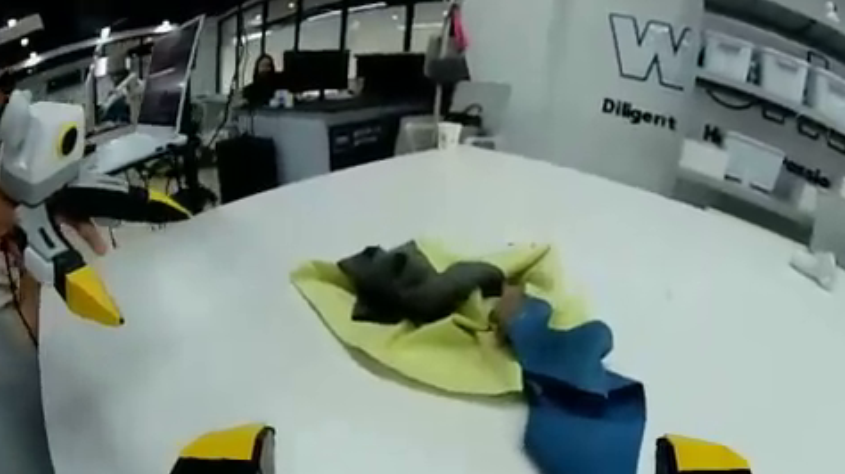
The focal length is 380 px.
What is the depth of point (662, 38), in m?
1.921
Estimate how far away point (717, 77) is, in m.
1.405
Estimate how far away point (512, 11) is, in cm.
216.3
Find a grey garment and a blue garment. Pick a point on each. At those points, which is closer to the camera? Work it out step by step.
Grey garment: pixel (398, 286), depth ≈ 33.8 cm
Blue garment: pixel (585, 410), depth ≈ 25.7 cm
Comparison: 25.7 < 33.8
Answer: blue garment
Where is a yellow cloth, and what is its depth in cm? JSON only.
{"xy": [455, 353], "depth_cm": 31.9}
